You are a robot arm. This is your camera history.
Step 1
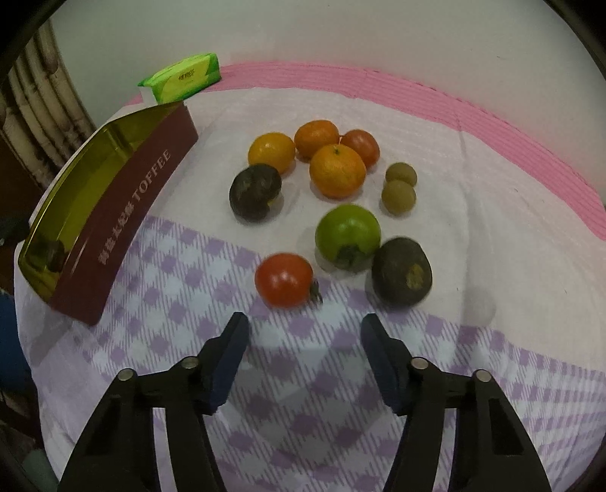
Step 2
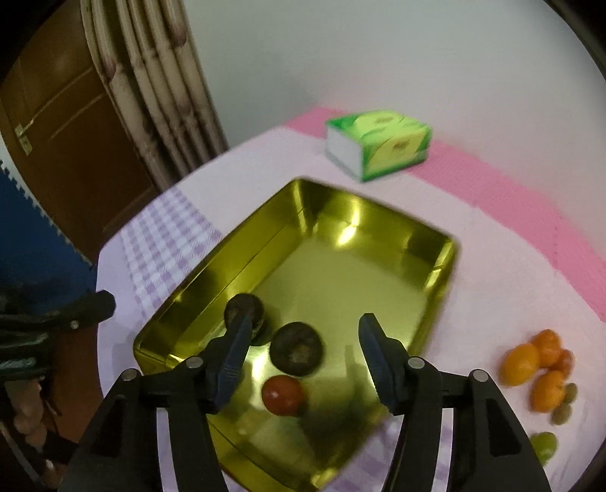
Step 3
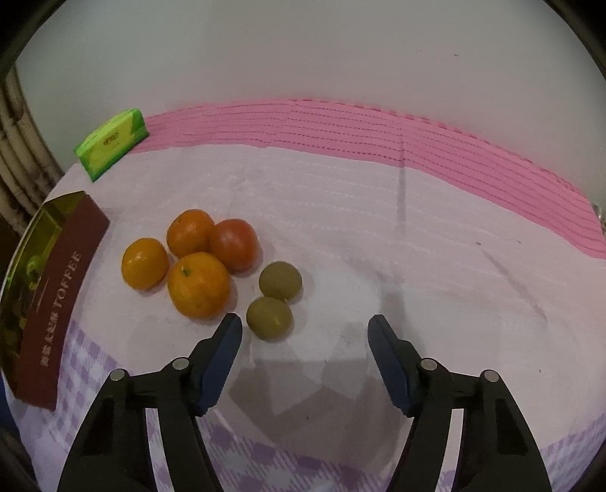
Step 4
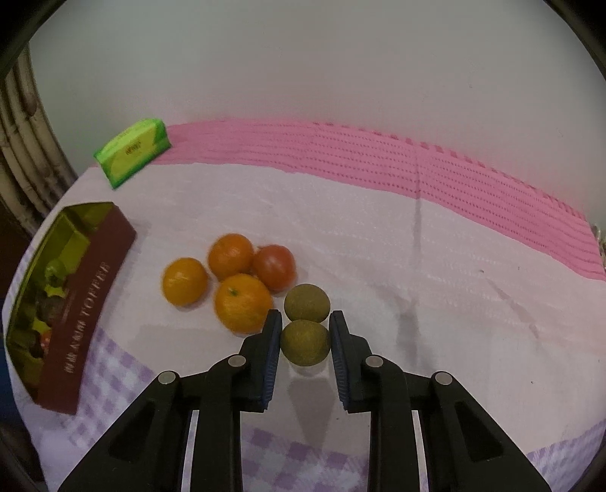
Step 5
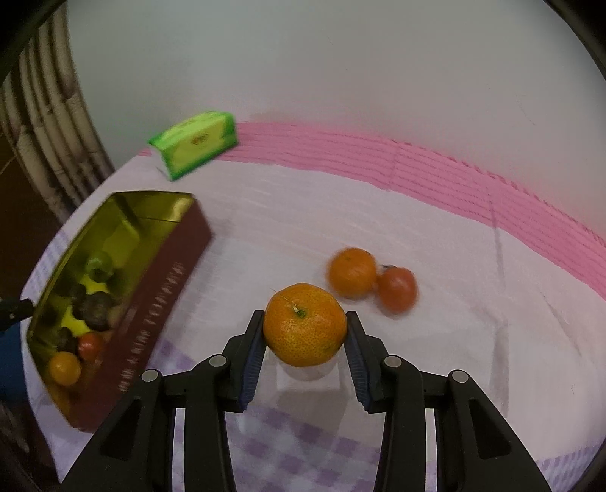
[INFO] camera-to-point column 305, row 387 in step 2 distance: 0.16 m
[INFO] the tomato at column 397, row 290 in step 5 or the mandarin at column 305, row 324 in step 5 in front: the mandarin
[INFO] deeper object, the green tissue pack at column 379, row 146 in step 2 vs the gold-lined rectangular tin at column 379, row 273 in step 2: the green tissue pack
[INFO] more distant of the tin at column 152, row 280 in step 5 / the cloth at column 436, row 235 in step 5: the cloth
